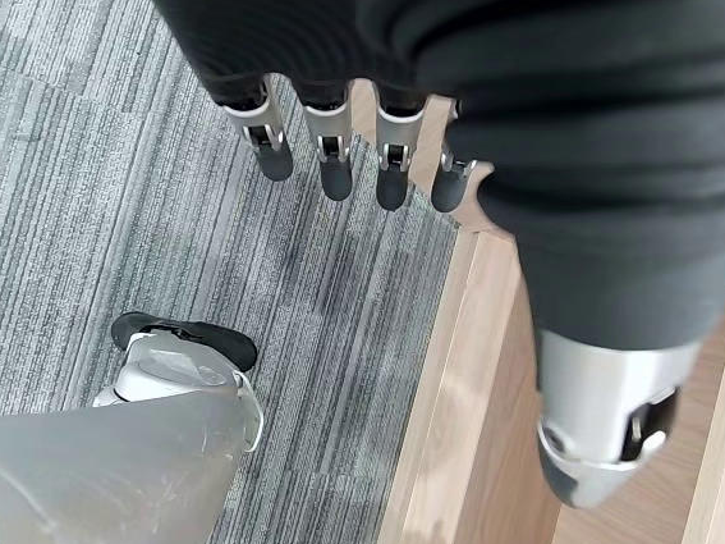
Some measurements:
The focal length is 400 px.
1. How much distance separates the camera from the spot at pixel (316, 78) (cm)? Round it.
About 8 cm from the camera.
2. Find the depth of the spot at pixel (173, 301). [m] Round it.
0.55 m.
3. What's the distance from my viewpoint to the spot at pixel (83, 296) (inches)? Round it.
It's 20 in away.
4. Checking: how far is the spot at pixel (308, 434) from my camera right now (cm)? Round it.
I'd estimate 62 cm.
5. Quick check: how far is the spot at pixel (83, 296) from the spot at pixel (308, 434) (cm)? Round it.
About 37 cm.
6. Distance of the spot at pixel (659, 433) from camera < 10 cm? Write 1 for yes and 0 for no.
1
